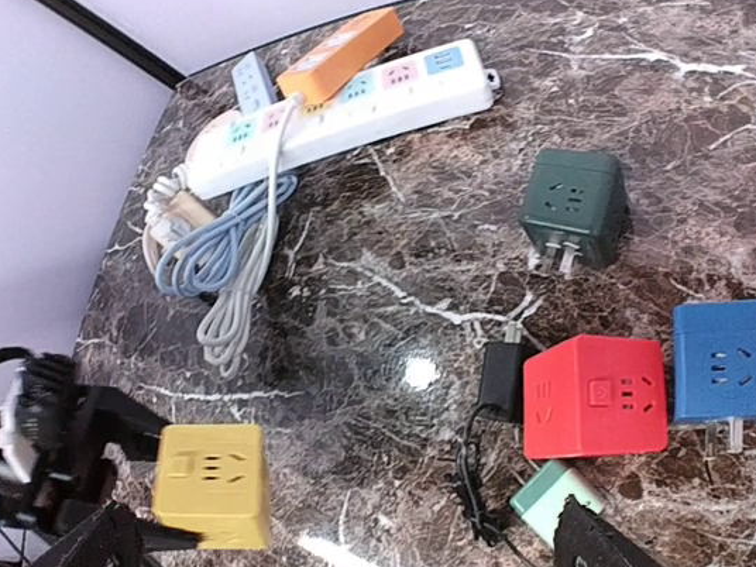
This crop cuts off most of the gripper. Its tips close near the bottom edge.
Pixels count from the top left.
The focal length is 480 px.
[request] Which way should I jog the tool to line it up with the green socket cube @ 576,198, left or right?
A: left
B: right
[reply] B
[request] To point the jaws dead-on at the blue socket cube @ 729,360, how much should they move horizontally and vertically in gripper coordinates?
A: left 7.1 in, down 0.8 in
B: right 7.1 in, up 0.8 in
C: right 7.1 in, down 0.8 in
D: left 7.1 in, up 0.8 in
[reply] C
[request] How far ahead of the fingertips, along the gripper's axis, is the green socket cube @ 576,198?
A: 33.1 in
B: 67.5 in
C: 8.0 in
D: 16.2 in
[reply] C
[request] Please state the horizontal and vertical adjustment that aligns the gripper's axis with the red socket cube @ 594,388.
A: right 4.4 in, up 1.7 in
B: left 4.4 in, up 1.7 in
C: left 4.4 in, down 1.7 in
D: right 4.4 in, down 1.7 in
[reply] D
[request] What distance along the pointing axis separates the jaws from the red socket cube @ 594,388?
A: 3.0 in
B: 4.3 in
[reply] B
